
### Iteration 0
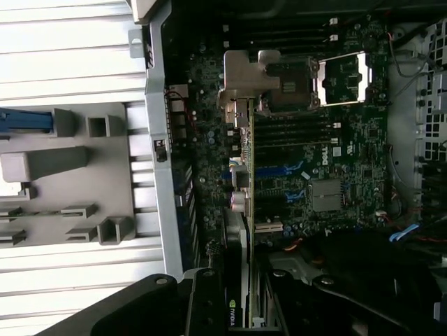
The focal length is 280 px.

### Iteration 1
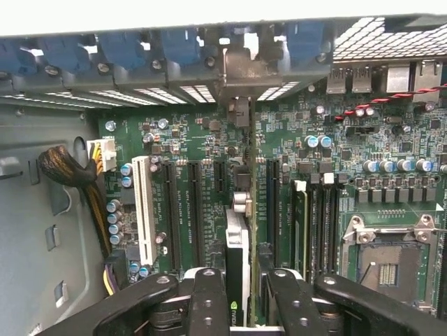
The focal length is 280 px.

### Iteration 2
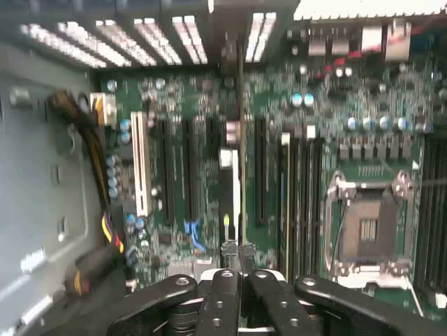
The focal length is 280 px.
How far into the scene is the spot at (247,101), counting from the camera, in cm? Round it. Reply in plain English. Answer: I'd estimate 23 cm.
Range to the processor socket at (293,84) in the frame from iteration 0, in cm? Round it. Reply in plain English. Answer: I'd estimate 38 cm.
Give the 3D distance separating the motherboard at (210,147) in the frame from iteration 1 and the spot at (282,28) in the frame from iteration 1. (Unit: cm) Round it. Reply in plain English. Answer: Around 13 cm.
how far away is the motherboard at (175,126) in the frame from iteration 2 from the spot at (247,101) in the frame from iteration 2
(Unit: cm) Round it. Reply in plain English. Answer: Straight line: 7 cm.
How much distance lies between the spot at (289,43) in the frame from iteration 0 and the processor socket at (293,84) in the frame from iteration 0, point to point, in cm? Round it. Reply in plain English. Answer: I get 6 cm.
